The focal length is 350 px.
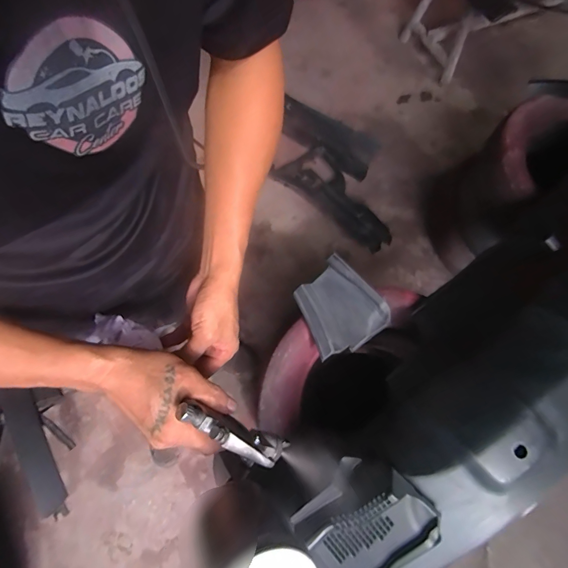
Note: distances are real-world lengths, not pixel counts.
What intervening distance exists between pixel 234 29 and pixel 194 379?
0.985 feet

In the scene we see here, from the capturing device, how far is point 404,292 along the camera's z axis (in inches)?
32.37

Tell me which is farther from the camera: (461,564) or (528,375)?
(461,564)

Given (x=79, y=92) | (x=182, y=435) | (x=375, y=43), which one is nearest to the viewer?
(x=79, y=92)

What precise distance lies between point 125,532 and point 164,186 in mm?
1144

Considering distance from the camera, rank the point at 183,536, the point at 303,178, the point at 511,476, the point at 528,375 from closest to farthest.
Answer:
1. the point at 511,476
2. the point at 528,375
3. the point at 183,536
4. the point at 303,178

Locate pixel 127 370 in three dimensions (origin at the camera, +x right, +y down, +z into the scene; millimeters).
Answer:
(-145, 80, 328)

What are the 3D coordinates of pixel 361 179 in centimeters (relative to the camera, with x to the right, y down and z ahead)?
(33.4, -44.9, 151.0)

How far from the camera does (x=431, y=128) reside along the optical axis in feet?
5.29

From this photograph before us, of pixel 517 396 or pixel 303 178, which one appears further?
pixel 303 178

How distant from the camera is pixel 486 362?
631 millimetres

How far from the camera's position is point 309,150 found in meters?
1.60

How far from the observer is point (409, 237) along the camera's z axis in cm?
144.8

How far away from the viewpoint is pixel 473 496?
52.2 centimetres

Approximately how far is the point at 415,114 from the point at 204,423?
1.75 metres

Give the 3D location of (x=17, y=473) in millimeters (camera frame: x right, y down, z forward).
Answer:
(-818, 581, 1082)

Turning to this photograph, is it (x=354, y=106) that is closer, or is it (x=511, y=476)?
(x=511, y=476)

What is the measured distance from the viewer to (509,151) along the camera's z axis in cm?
98.0

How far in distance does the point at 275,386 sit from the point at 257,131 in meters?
0.54

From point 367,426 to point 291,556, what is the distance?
0.45m

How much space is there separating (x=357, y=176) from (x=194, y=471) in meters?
1.27

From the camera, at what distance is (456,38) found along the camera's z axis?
1.59 metres

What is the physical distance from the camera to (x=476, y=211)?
1.09m
